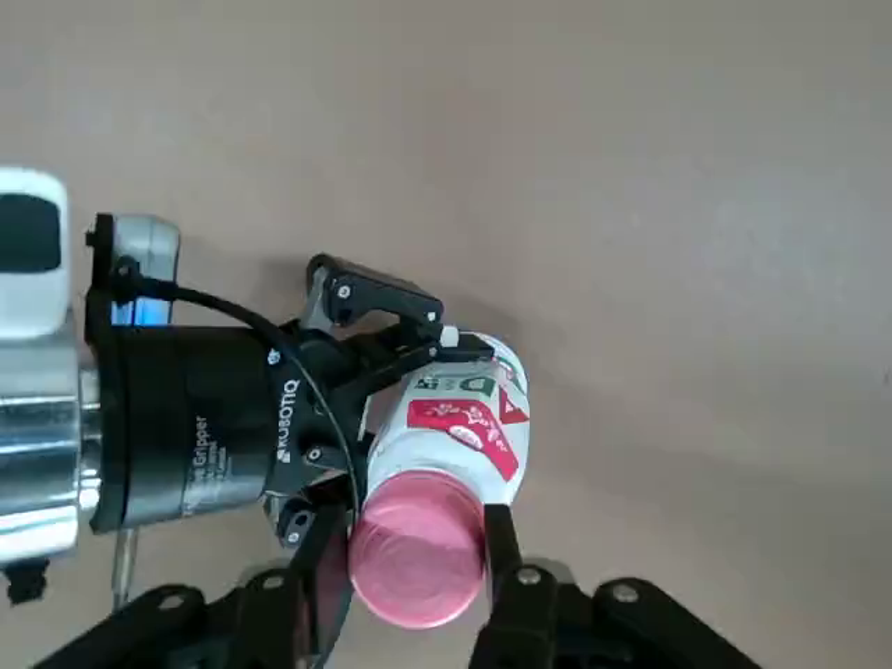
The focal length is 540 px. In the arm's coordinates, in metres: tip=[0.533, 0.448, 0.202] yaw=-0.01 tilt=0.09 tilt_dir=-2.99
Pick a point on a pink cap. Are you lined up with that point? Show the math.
Pink cap: at (416, 551)
Going straight down, the gripper lands at: (418, 525)
Error right in the picture ≈ 0.000 m
Error up in the picture ≈ -0.004 m
Picture right, in the arm's axes = (cos(yaw), sin(yaw)) = (cos(-0.01), sin(-0.01)) = (1.000, -0.010)
Picture up, in the arm's axes = (-sin(yaw), cos(yaw)) = (0.010, 1.000)
Move = error right × picture right + error up × picture up = 0.000 × (1.000, -0.010) + (-0.004) × (0.010, 1.000) = (0.000, -0.004) m
New position = tip + move = (0.533, 0.448) + (0.000, -0.004) = (0.533, 0.444) m
Distance to move = √(0.000² + (-0.004)²) = 0.004 m
Lined up (within 0.02 m)? 0.004 < 0.02, so yes
